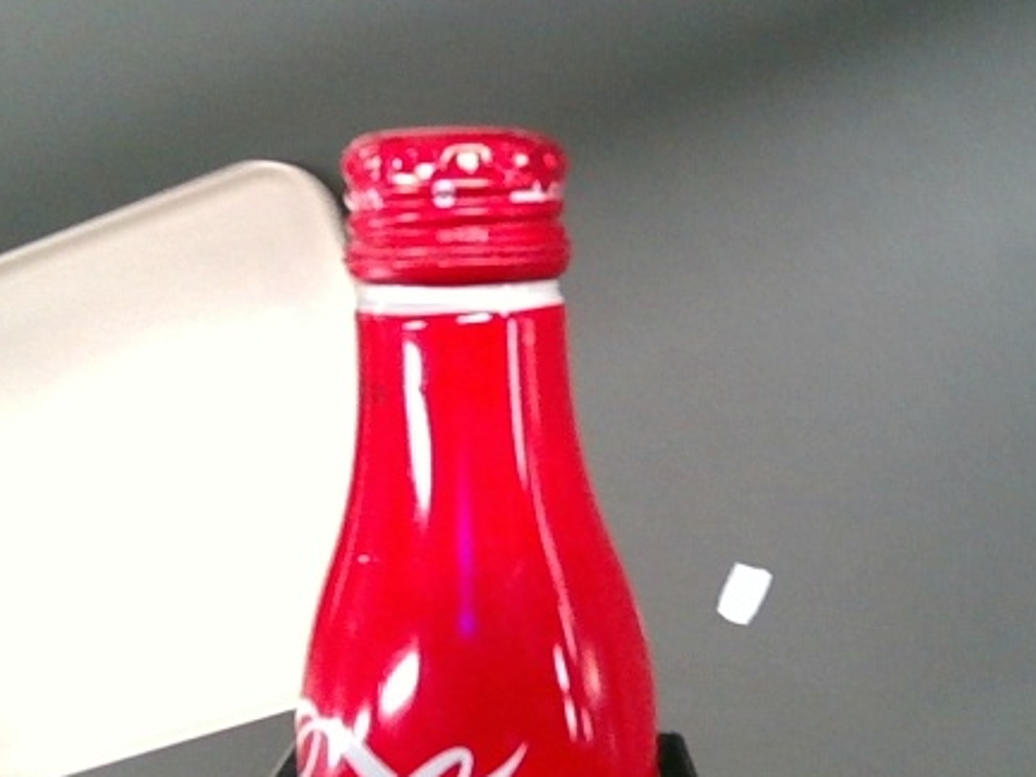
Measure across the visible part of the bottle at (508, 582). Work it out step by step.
Real size ≈ 3.7 cm
Opposite edges: (326, 582), (625, 582)
Apparent size = 625 - 326 = 299 px
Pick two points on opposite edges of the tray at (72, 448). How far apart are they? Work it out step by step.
Real size ≈ 27.6 cm
Opposite edges: (22, 250), (168, 742)
Apparent size = sqrt((168 - 22)^2 + (742 - 250)^2) = 513 px
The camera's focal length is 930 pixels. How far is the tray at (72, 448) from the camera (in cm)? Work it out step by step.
Depth = focal length * real size / apparent size = 930 * 27.6 / 513 = 50.0 cm
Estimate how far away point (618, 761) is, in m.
0.111
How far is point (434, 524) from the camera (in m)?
0.103
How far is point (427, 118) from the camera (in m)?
0.459
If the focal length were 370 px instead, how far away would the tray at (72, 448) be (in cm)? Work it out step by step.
Depth = focal length * real size / apparent size = 370 * 27.6 / 513 = 19.9 cm
